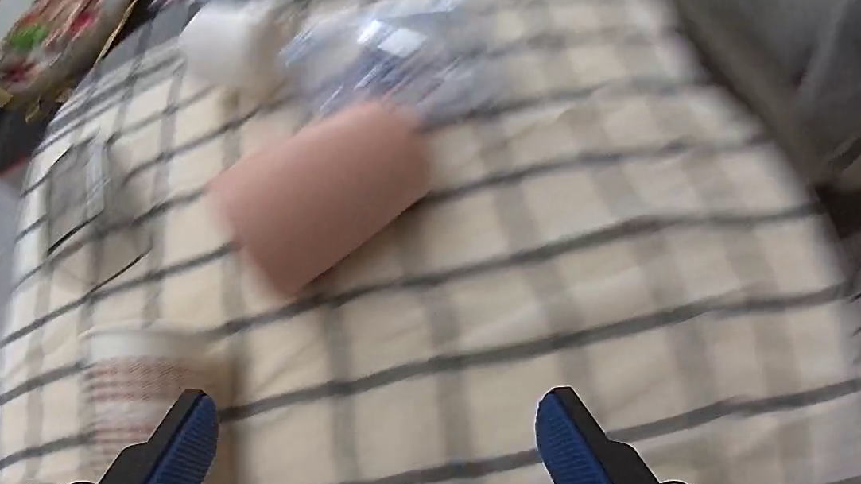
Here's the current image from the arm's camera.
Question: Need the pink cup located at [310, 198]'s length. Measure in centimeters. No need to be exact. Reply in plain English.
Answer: close to 11 cm

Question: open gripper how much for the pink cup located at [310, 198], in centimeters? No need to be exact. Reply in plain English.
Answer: Roughly 6 cm.

